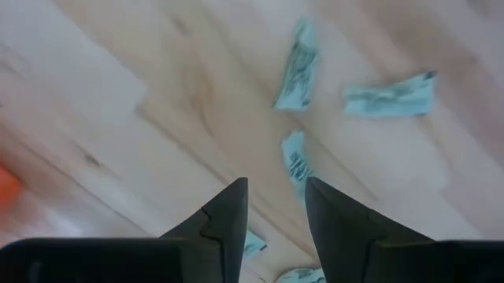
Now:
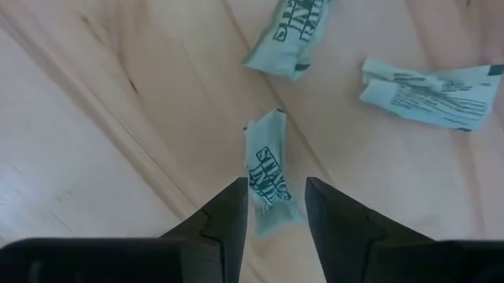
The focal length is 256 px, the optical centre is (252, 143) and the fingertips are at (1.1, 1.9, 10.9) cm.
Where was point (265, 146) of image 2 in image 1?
[294, 151]
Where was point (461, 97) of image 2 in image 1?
[409, 98]
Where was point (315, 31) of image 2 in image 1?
[309, 82]
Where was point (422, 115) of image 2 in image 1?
[387, 113]
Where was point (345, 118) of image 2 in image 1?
[340, 125]
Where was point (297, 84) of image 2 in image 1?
[306, 112]
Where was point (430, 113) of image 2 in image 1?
[393, 110]
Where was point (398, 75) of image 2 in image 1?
[365, 93]
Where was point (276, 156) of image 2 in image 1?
[302, 156]
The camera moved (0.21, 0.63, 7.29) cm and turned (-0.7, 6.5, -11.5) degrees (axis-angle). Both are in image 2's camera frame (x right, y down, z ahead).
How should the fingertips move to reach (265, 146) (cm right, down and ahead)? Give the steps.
Same point in image 1: (294, 151)
Lens distortion: small
Corrected for the turn = (294, 151) rotated by (0.7, -6.5, 11.5) degrees = (263, 153)
Disparity in y = 153 − 146 = 7 px, too small to triangulate
Estimated depth ≈ 10.8 cm
Right of the camera = (x − centre x) × depth ÷ focal length = (265 − 252) × 10.8 ÷ 256 = 0.5 cm
Down from the camera = (y − centre y) × depth ÷ focal length = (146 − 143) × 10.8 ÷ 256 = 0.1 cm
From the fingertips = (right, down, depth) − fingertips = (0.5, 0.1, 10.8) − (1.1, 1.9, 10.9) = (-0.6, -1.8, -0.1) cm
Between the fingers? maybe
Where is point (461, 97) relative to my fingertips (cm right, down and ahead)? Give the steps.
Same point in image 1: (409, 98)
Lens distortion: small
Corrected for the turn = (409, 98) rotated by (0.7, -6.5, 11.5) degrees = (377, 125)
Disparity in x = 377 − 461 = -84 px
Pixels from centre = 377 − 252 = 125 px
Depth = (focal length × move right − pixels from centre × move ahead) ÷ disparity = (256 × 0.21 − 125 × 7.29) ÷ (-84) = (53.76 − 911.25) ÷ (-84) = -857.49 ÷ (-84) = 10.2 cm
Right of the camera ≈ 8.5 cm
Down from the camera ≈ -1.8 cm
From the fingertips = (right, down, depth) − fingertips = (8.5, -1.8, 10.2) − (1.1, 1.9, 10.9) = (7.4, -3.7, -0.7) cm
Between the fingers? no
